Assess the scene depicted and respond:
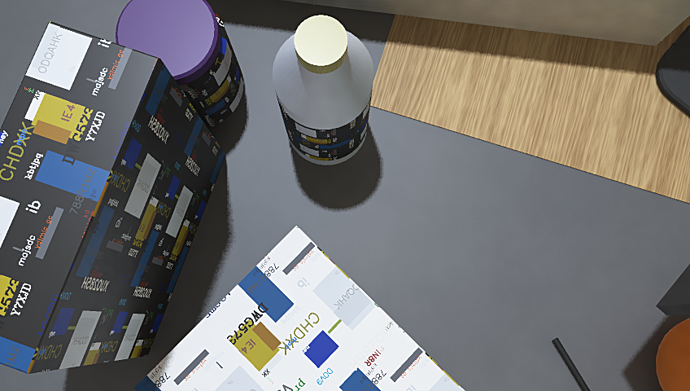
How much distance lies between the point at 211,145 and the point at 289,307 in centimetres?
12.9

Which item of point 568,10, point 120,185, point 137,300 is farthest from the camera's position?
point 568,10

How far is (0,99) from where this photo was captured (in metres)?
0.561

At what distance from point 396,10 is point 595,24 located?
0.514ft

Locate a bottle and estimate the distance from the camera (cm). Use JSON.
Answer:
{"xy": [324, 90], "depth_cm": 41.7}

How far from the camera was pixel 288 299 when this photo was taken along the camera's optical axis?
0.501m

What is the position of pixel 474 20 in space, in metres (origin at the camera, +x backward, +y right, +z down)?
(-0.569, 0.106, -0.142)

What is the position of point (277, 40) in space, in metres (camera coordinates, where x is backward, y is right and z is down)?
(-0.572, -0.055, -0.127)

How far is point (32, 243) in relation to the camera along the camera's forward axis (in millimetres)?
334

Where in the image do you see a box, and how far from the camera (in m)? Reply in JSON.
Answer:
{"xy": [95, 202], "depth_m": 0.338}

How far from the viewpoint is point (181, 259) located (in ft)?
1.722

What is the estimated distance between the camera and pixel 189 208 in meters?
0.502

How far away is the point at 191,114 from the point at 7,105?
218mm

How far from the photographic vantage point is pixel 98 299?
0.380 meters

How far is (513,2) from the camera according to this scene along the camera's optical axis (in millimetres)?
529

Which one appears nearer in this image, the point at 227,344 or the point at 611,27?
the point at 227,344

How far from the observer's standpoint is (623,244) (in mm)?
543

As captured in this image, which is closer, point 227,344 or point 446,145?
point 227,344

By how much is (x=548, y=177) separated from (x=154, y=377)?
333 millimetres
